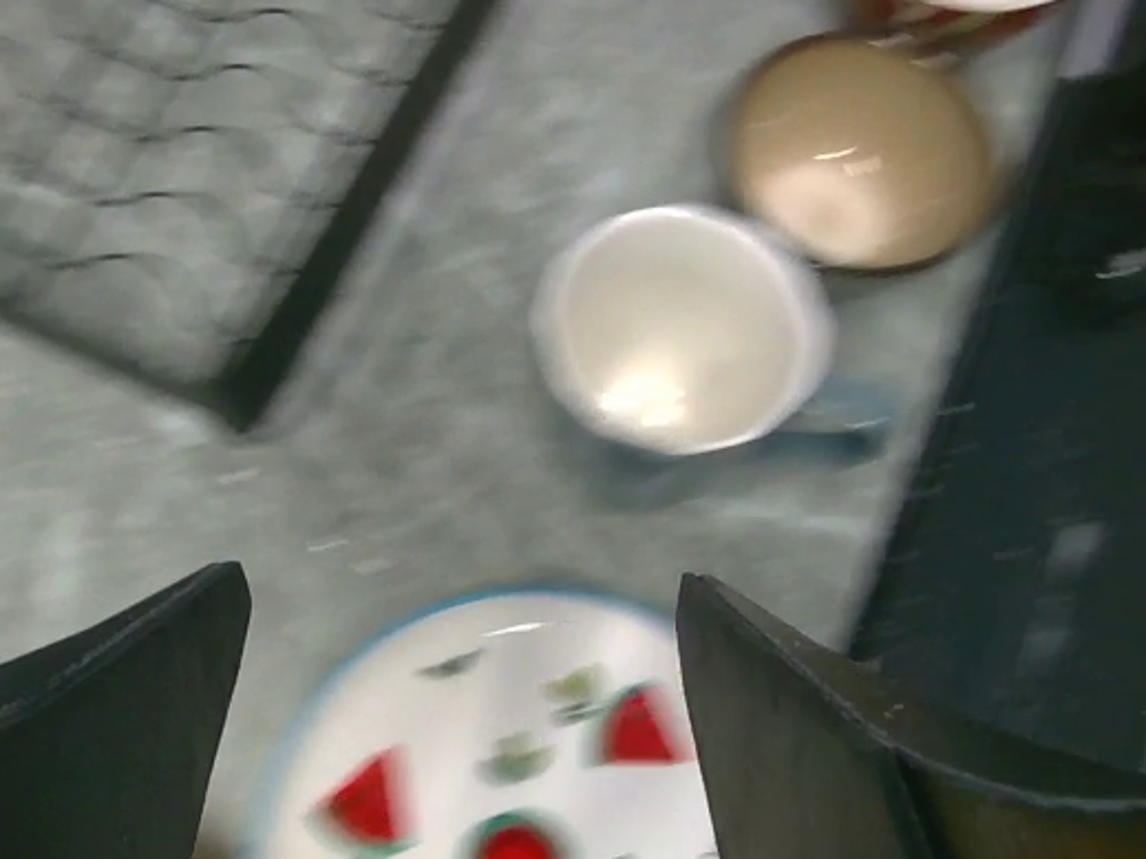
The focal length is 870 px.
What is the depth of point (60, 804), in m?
0.088
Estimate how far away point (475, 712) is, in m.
0.331
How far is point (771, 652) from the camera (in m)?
0.104
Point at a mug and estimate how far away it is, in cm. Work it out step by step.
Pixel: (681, 327)
Edge pixels: (702, 209), (715, 451)
Size in pixels = √((715 − 702)² + (451 − 209)²) = 242 px
Actual size ≈ 7.7 cm
Depth = focal length × actual size / size in pixels = 870 × 7.7 / 242 = 27.7 cm
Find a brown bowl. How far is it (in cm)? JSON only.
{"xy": [853, 149], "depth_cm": 38.8}
